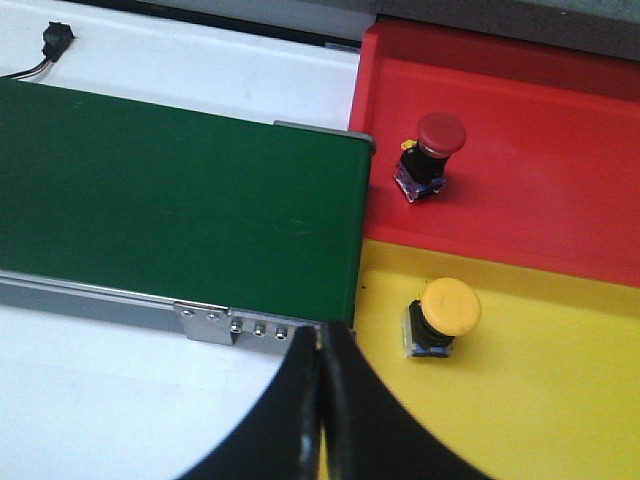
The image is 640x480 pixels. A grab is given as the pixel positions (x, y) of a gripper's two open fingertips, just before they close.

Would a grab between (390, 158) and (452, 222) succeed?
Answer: No

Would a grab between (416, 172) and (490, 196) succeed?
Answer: No

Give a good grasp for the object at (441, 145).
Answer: [[398, 139], [467, 166]]

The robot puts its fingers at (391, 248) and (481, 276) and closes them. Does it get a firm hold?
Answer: No

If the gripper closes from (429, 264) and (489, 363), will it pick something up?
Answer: Yes

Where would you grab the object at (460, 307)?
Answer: [[404, 289], [474, 351]]

